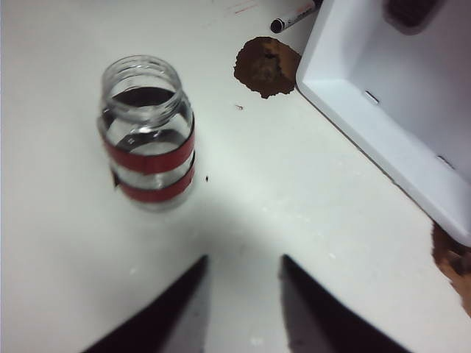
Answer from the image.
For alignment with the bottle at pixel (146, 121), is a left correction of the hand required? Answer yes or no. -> yes
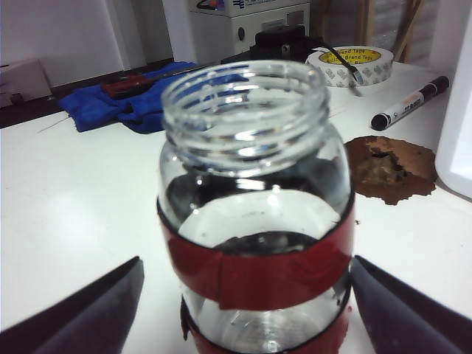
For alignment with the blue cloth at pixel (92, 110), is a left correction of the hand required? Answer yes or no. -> yes
